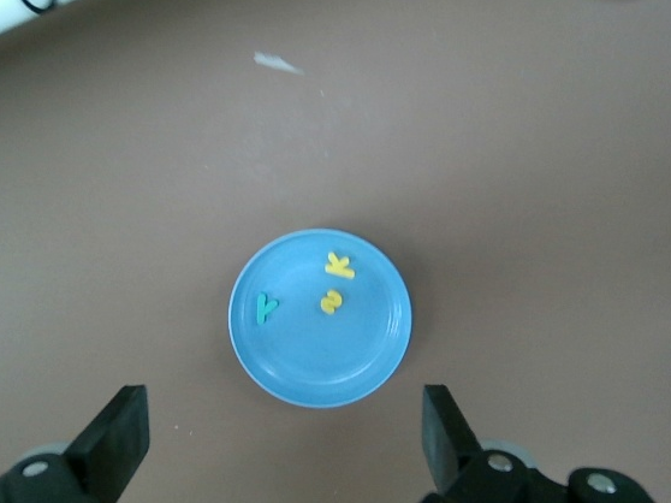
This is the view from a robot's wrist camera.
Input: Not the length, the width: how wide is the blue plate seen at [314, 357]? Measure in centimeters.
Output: 19.7 centimeters
